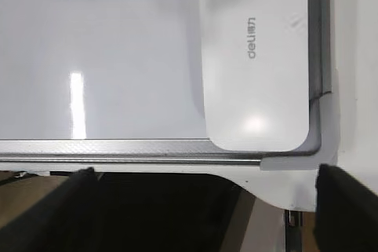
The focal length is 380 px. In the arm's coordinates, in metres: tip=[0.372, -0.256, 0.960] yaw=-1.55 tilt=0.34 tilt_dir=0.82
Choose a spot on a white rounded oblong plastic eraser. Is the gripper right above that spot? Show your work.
White rounded oblong plastic eraser: at (254, 43)
Going straight down, the gripper lands at: (247, 119)
Offset right in the image ≈ 0.003 m
Offset up in the image ≈ 0.045 m
Image right, in the arm's axes = (cos(yaw), sin(yaw)) = (cos(-1.55), sin(-1.55)) = (0.021, -1.000)
Image up, in the arm's axes = (-sin(yaw), cos(yaw)) = (1.000, 0.021)
Move = offset right · image right + offset up · image up = 0.003 · (0.021, -1.000) + 0.045 · (1.000, 0.021) = (0.045, -0.002) m
New position = tip + move = (0.372, -0.256) + (0.045, -0.002) = (0.417, -0.258) m
Distance to move = √(0.045² + (-0.002)²) = 0.045 m
Lined up (within 0.02 m)? 0.045 ≥ 0.02, so no
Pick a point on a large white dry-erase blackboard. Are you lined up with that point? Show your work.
Large white dry-erase blackboard: at (98, 31)
Going straight down, the gripper lands at: (247, 119)
Offset right in the image ≈ -0.113 m
Offset up in the image ≈ 0.051 m
Image right, in the arm's axes = (cos(yaw), sin(yaw)) = (cos(-1.55), sin(-1.55)) = (0.021, -1.000)
Image up, in the arm's axes = (-sin(yaw), cos(yaw)) = (1.000, 0.021)
Move = offset right · image right + offset up · image up = -0.113 · (0.021, -1.000) + 0.051 · (1.000, 0.021) = (0.049, 0.114) m
New position = tip + move = (0.372, -0.256) + (0.049, 0.114) = (0.421, -0.142) m
Distance to move = √(0.049² + 0.114²) = 0.124 m
Lined up (within 0.02 m)? 0.124 ≥ 0.02, so no
